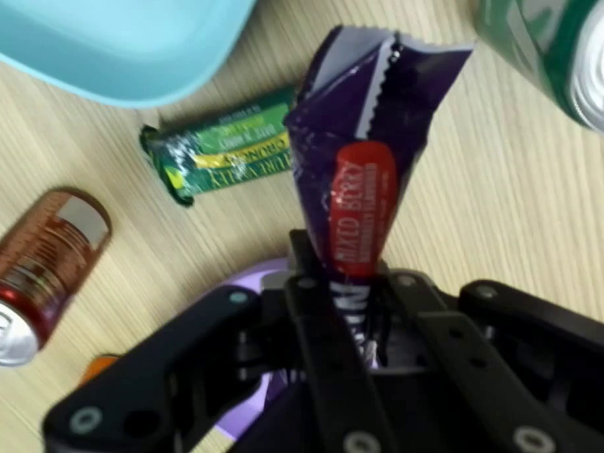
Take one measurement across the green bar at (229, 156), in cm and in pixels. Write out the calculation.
True size ≈ 4.1 cm
Edges: (217, 113), (237, 184)
Size in pixels = √((237 - 217)² + (184 - 113)²) = 74 px
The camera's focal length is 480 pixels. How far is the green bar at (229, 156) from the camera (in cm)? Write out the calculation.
Depth = focal length × true size / size in pixels = 480 × 4.1 / 74 = 26.6 cm
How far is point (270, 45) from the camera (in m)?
0.251
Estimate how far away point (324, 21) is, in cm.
24.0
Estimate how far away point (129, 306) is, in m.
0.379
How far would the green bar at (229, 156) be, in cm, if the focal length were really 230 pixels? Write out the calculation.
Depth = focal length × true size / size in pixels = 230 × 4.1 / 74 = 12.7 cm
